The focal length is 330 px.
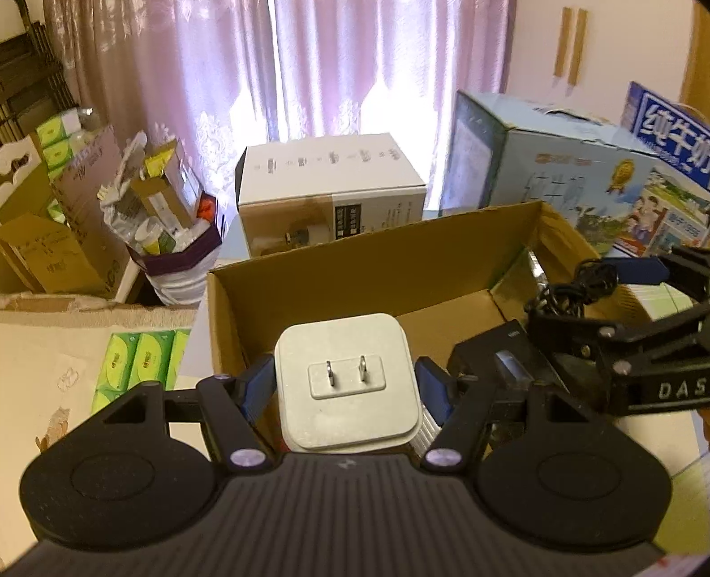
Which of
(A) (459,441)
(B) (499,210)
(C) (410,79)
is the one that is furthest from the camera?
(C) (410,79)

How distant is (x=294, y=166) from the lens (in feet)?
1.072

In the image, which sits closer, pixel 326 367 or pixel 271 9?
pixel 326 367

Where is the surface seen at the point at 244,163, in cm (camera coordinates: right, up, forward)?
(-12.1, 13.7, 33.6)

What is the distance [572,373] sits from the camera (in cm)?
25.4

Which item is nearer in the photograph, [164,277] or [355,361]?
[355,361]

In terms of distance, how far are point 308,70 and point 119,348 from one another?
106.9 centimetres

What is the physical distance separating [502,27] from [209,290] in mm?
1299

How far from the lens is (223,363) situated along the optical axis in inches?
7.45

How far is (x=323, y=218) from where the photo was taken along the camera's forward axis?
0.312 meters

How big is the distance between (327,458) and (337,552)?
24 mm

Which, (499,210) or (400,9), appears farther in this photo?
(400,9)

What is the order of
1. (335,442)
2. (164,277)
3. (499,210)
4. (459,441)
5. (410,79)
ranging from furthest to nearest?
(410,79) → (164,277) → (499,210) → (335,442) → (459,441)

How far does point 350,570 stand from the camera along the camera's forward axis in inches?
1.38

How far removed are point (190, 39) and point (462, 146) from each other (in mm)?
1158

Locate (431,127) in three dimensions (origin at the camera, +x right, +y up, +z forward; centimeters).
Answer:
(31.1, 64.7, 121.6)

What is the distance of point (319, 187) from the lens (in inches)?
11.91

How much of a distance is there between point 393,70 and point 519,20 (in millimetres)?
522

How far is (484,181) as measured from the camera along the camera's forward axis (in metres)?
0.326

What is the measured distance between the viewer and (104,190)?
2.179 ft

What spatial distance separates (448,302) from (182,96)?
1274 mm

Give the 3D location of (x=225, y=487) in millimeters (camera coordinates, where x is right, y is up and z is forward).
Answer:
(-24, -37, 51)

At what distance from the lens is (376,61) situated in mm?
1008
